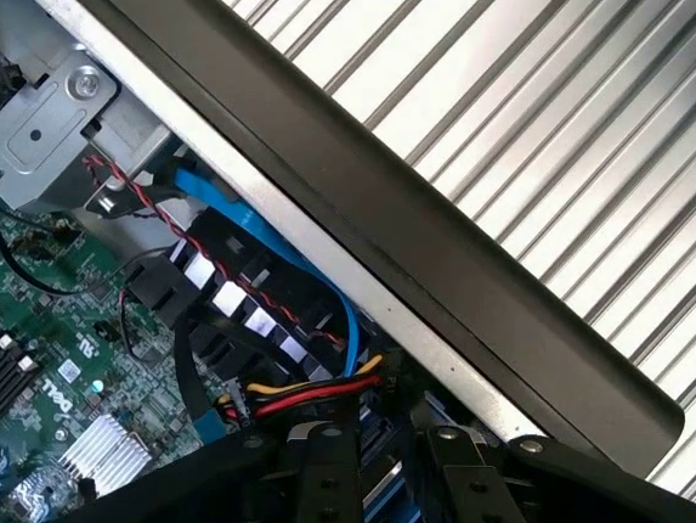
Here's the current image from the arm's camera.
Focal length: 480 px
distance the disk at (385, 460) and the spot at pixel (98, 375)
Answer: approx. 9.1 inches
Can you measure the spot at pixel (645, 294) to the spot at pixel (250, 82)?
Answer: approx. 11.6 inches
Along the viewing direction, how far away is the disk at (385, 460)?
Answer: approx. 6.8 inches
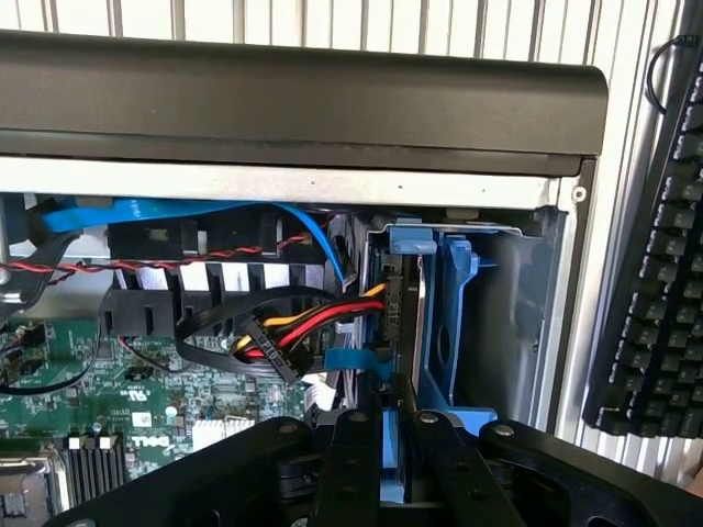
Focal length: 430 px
distance the disk at (398, 331) and the black keyboard at (654, 276)
Answer: approx. 9.5 inches
Can you measure the spot at pixel (300, 180) to the spot at pixel (482, 20)?
Answer: approx. 9.2 inches
Along the viewing direction, how far away is the disk at (398, 331)?
Answer: approx. 6.5 inches
